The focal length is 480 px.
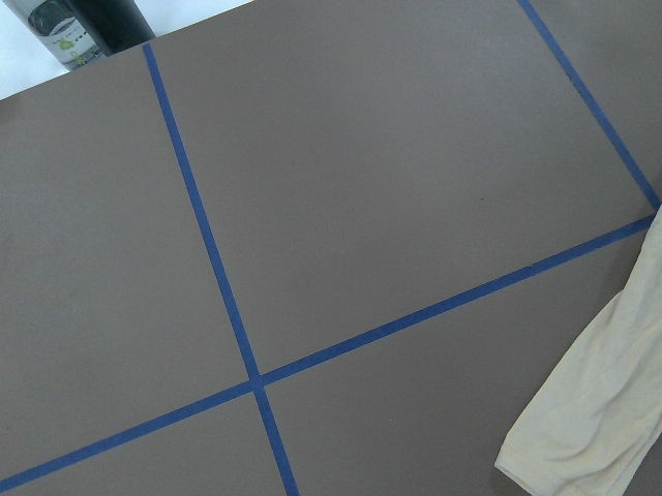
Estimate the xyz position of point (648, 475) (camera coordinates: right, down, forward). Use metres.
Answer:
(0.253, 0.180, 0.381)

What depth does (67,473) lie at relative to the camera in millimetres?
418

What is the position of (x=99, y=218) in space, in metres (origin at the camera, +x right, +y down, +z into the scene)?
(-0.234, -0.033, 0.487)

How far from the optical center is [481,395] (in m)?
0.409

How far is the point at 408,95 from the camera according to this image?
0.497 metres

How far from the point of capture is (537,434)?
0.392 metres

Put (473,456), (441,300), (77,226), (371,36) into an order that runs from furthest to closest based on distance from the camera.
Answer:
1. (371,36)
2. (77,226)
3. (441,300)
4. (473,456)

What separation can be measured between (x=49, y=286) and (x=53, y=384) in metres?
0.095

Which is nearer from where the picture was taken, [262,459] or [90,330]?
[262,459]

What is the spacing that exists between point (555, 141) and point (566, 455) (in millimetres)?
285

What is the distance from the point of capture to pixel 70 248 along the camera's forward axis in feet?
1.574

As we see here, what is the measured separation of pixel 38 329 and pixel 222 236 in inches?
7.70

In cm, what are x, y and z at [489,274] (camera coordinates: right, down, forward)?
(14.4, 2.1, 43.7)

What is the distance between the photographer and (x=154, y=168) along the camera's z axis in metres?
0.498

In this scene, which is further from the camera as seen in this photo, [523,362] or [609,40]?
[609,40]

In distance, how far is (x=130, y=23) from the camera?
1.940 feet

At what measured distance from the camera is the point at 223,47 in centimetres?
53.4

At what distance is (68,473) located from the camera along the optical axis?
1.372 ft

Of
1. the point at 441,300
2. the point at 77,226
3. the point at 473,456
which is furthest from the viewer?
the point at 77,226

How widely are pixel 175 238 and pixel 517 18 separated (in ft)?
1.397

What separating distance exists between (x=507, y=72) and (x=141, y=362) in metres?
0.459

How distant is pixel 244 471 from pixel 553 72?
0.483 m

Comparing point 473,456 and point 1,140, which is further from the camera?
point 1,140
